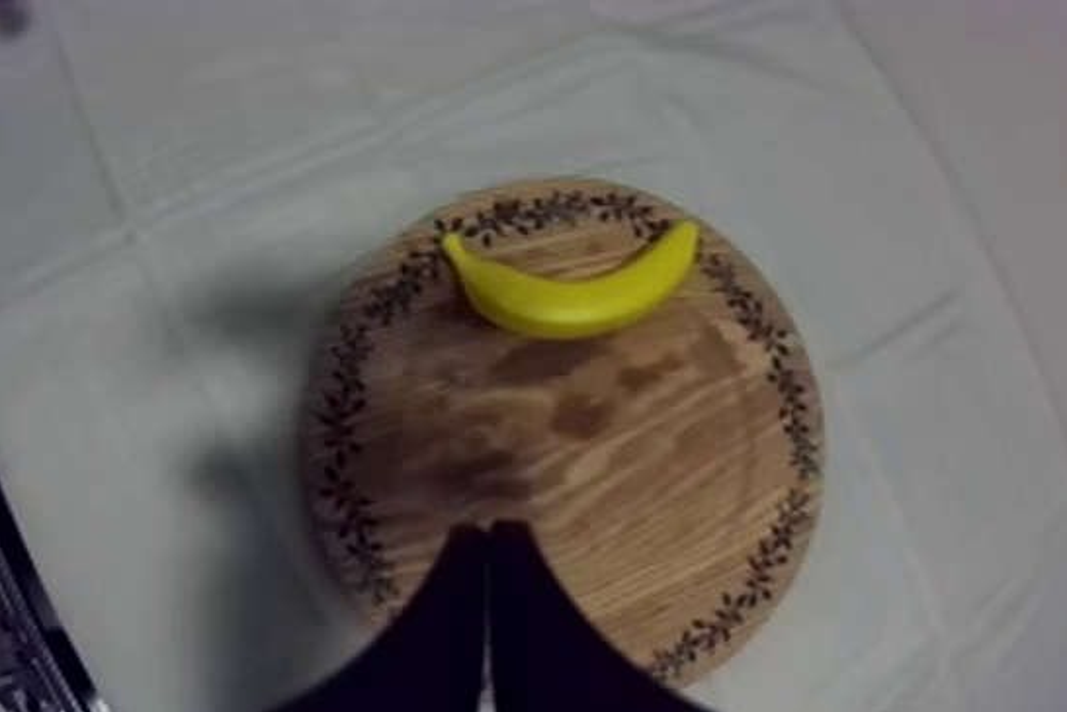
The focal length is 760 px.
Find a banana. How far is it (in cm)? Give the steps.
Location: (544, 308)
Opposite edges: (464, 288), (684, 277)
Size in the image = √((684 - 464)² + (288 - 277)²) = 220 px
Physical size ≈ 12.5 cm
Distance = focal length · physical size / size in the image = 760 · 12.5 / 220 = 43.2 cm
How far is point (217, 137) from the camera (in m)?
0.415
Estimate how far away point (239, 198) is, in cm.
41.3
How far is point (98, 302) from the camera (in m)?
0.387
